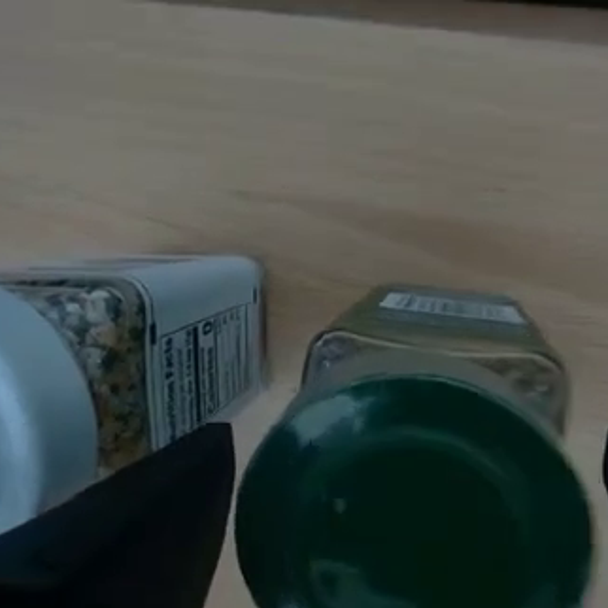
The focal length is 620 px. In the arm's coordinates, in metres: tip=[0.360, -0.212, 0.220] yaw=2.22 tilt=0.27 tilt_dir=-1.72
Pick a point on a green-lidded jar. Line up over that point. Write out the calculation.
Green-lidded jar: at (414, 520)
Going straight down, the gripper lands at: (421, 446)
Error right in the image ≈ 0.003 m
Error up in the image ≈ 0.002 m
Image right, in the arm's axes = (cos(yaw), sin(yaw)) = (cos(2.22), sin(2.22)) = (-0.605, 0.797)
Image up, in the arm's axes = (-sin(yaw), cos(yaw)) = (-0.797, -0.605)
Move = error right × image right + error up × image up = 0.003 × (-0.605, 0.797) + 0.002 × (-0.797, -0.605) = (-0.003, 0.001) m
Goal = tip + move = (0.360, -0.212) + (-0.003, 0.001) = (0.357, -0.211) m
Length of the move = √((-0.003)² + 0.001²) = 0.003 m
Lined up before the move (within 0.02 m)? 0.003 < 0.02, so yes
